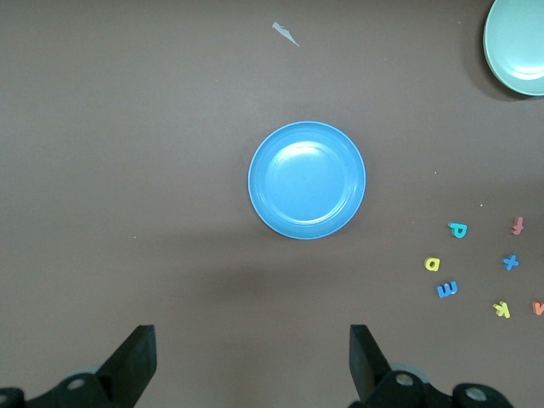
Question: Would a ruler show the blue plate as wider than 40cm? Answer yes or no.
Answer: no

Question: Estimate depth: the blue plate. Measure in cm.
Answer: 56.5cm

